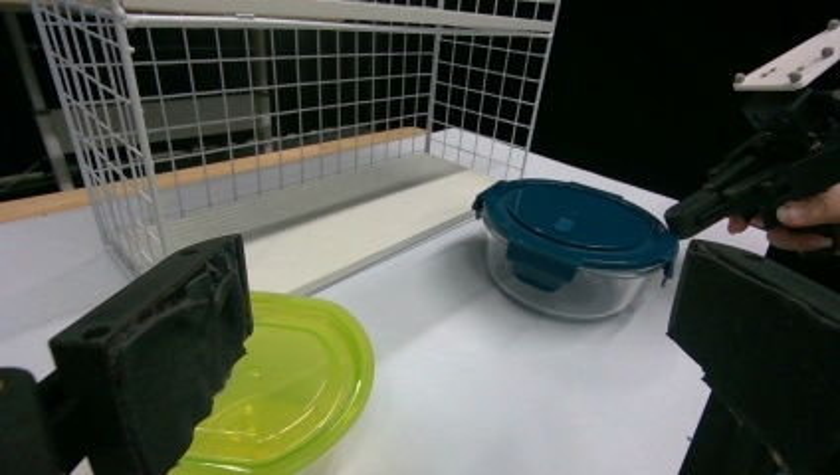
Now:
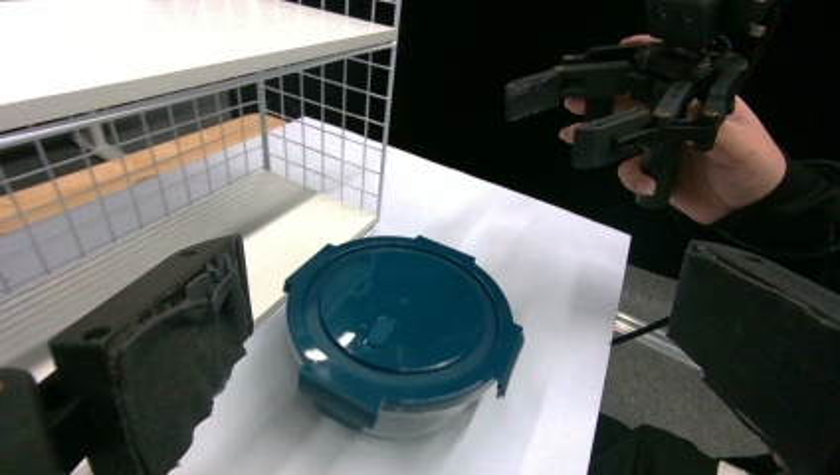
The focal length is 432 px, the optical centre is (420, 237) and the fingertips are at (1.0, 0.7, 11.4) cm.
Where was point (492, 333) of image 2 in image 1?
[652, 237]
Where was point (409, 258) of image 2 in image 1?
[570, 192]
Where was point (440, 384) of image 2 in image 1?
[621, 257]
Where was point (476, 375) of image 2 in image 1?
[643, 254]
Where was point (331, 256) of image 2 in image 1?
[507, 184]
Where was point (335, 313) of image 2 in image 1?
[522, 213]
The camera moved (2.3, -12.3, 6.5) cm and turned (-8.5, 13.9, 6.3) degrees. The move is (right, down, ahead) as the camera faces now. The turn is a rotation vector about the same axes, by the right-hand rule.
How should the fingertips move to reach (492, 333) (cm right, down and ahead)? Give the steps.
Same point in image 1: (652, 237)
Lens distortion: small
Corrected for the turn = (652, 237) rotated by (8.5, -13.9, -6.3) degrees = (528, 157)
Shift in y = 157 − 333 = -176 px
Pixels from centre = 157 − 237 = -80 px
Depth = (focal length × move down − pixels from centre × move ahead) ÷ shift = (432 × (-12.3) − (-80) × 6.5) ÷ (-176) = (-5313.6 − (-520)) ÷ (-176) = -4793.6 ÷ (-176) = 27.2 cm
Right of the camera = (x − centre x) × depth ÷ focal length = (492 − 420) × 27.2 ÷ 432 = 4.5 cm
Down from the camera = (y − centre y) × depth ÷ focal length = (333 − 237) × 27.2 ÷ 432 = 6.0 cm
From the fingertips = (right, down, depth) − fingertips = (4.5, 6.0, 27.2) − (1.0, 0.7, 11.4) = (3.5, 5.3, 15.8) cm
Is that point where the fingertips would close? no
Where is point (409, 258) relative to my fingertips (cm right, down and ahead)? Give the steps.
Same point in image 1: (570, 192)
Lens distortion: small
Corrected for the turn = (570, 192) rotated by (8.5, -13.9, -6.3) degrees = (453, 119)
Shift in y = 119 − 258 = -139 px
Pixels from centre = 119 − 237 = -118 px
Depth = (focal length × move down − pixels from centre × move ahead) ÷ shift = (432 × (-12.3) − (-118) × 6.5) ÷ (-139) = (-5313.6 − (-767)) ÷ (-139) = -4546.6 ÷ (-139) = 32.7 cm
Right of the camera = (x − centre x) × depth ÷ focal length = (409 − 420) × 32.7 ÷ 432 = -0.8 cm
Down from the camera = (y − centre y) × depth ÷ focal length = (258 − 237) × 32.7 ÷ 432 = 1.6 cm
From the fingertips = (right, down, depth) − fingertips = (-0.8, 1.6, 32.7) − (1.0, 0.7, 11.4) = (-1.8, 0.9, 21.3) cm
Is that point where the fingertips would close? no
